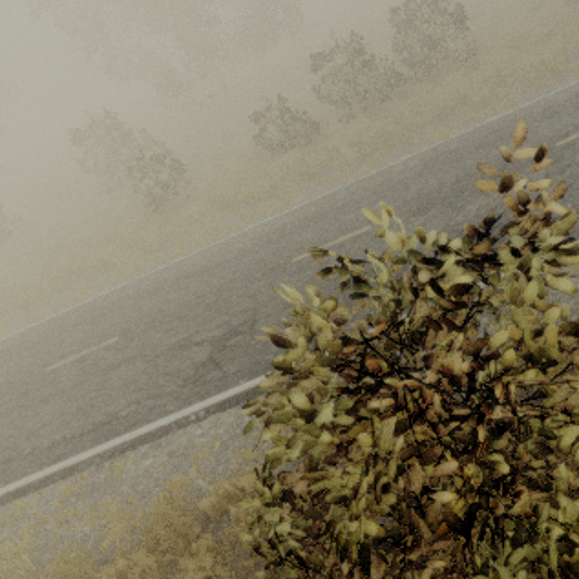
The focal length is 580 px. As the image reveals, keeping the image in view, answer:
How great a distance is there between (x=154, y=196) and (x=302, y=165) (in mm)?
5965

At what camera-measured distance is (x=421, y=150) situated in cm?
1536

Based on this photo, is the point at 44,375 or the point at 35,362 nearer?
the point at 44,375

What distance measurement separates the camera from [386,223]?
405 cm

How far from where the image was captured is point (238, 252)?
1427 centimetres

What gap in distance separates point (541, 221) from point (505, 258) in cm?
56

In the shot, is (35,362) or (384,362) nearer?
(384,362)

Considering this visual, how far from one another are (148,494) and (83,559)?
51.1 inches

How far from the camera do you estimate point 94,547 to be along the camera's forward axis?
7.78 m

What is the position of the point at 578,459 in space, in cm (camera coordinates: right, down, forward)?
(171, 101, 326)

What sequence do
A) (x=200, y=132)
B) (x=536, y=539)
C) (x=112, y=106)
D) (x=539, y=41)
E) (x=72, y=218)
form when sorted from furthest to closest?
(x=112, y=106) → (x=200, y=132) → (x=72, y=218) → (x=539, y=41) → (x=536, y=539)

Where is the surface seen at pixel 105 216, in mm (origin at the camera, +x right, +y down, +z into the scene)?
(-7059, -2705, 23645)

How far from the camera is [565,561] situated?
9.92ft

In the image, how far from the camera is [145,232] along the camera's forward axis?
19055mm

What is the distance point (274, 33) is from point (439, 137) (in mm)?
24689

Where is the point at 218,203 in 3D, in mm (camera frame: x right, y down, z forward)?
(-2122, -2551, 18531)

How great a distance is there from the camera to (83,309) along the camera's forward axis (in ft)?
51.3

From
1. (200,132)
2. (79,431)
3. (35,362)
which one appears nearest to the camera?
(79,431)

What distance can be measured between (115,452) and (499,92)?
14.2 m

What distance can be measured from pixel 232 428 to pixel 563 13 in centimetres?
1967

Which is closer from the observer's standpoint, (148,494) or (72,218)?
(148,494)

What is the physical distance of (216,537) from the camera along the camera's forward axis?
6960 millimetres
